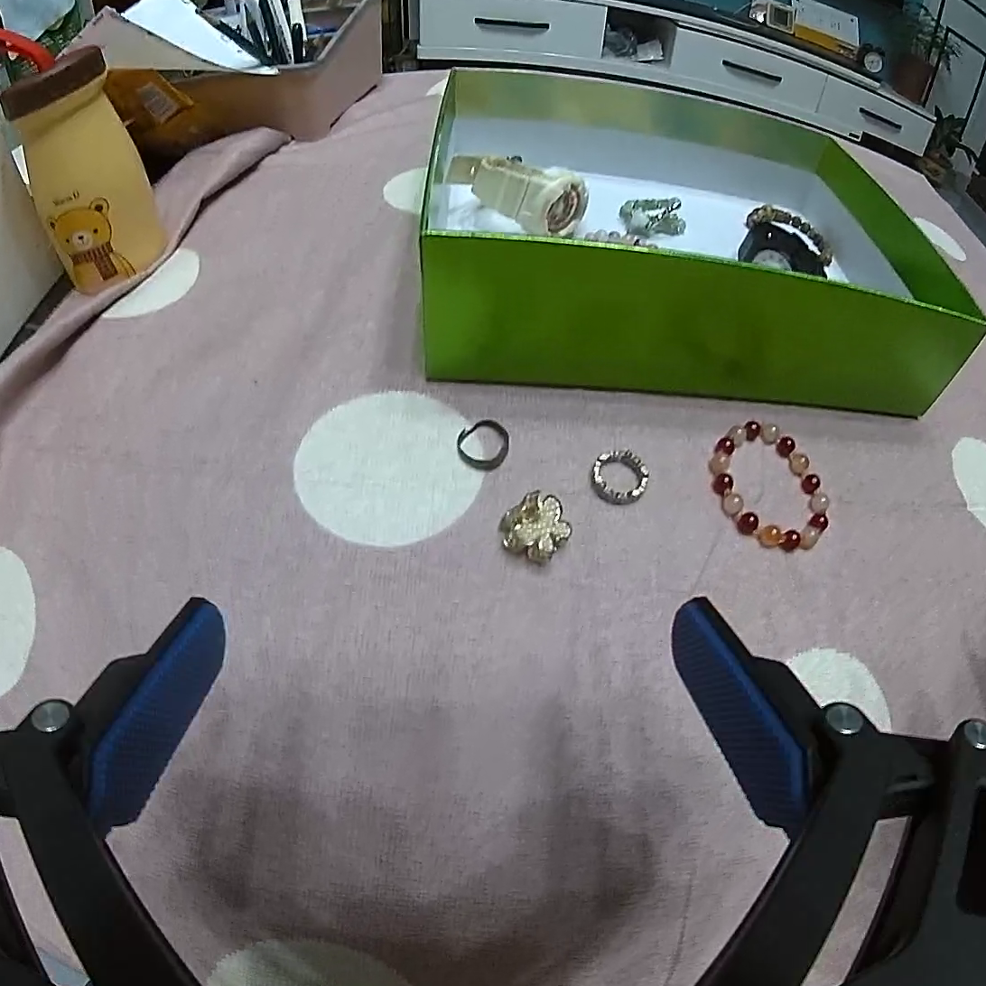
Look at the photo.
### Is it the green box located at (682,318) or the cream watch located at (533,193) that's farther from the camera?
the cream watch

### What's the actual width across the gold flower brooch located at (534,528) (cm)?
2.4 cm

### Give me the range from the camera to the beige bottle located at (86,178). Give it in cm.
22.5 cm

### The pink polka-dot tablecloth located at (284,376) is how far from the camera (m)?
0.234 m

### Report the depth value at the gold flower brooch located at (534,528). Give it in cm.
18.0 cm

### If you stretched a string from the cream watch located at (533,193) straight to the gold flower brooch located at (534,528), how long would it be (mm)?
174 mm

